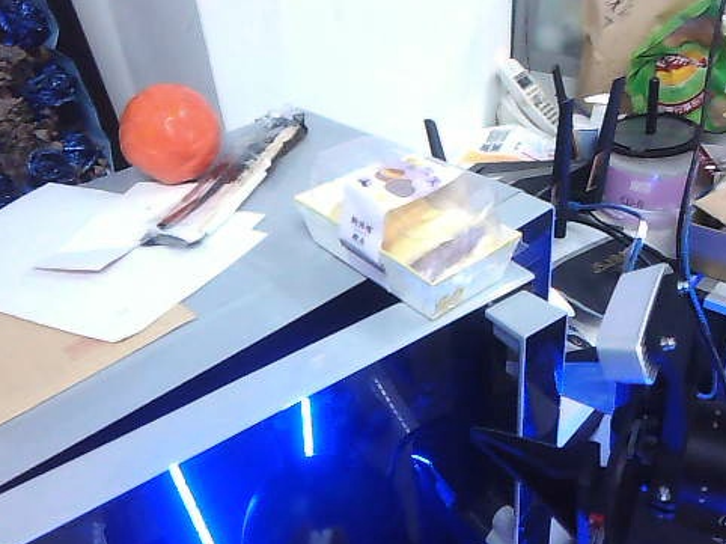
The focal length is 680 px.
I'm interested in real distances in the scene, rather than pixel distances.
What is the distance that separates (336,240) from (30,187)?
0.415 meters

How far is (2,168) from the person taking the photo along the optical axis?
2.244 feet

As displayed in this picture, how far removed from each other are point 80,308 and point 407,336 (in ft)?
0.661

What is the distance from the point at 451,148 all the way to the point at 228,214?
0.691 metres

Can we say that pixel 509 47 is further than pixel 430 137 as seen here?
Yes

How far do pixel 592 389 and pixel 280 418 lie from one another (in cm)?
19.2

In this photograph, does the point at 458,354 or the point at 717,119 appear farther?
the point at 717,119

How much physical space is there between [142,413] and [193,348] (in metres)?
0.047

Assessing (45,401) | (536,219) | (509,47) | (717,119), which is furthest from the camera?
(509,47)

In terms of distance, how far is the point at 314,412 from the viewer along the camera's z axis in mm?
359

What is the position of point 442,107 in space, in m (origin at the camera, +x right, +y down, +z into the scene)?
(0.129, -0.269, 1.112)

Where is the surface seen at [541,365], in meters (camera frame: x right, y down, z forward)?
(0.106, 0.055, 0.402)

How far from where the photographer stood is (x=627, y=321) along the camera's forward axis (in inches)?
12.72

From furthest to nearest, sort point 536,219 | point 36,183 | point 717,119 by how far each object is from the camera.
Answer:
1. point 717,119
2. point 36,183
3. point 536,219

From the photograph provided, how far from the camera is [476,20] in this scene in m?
1.099

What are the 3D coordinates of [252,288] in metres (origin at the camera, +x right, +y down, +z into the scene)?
(-0.070, 0.010, 0.432)

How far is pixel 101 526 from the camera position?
0.311 metres

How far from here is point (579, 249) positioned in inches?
32.98

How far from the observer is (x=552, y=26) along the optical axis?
4.265 ft

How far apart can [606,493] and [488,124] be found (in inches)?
38.57

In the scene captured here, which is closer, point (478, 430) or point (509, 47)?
point (478, 430)

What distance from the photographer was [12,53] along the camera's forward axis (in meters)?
0.692

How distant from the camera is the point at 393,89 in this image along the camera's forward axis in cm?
101.1
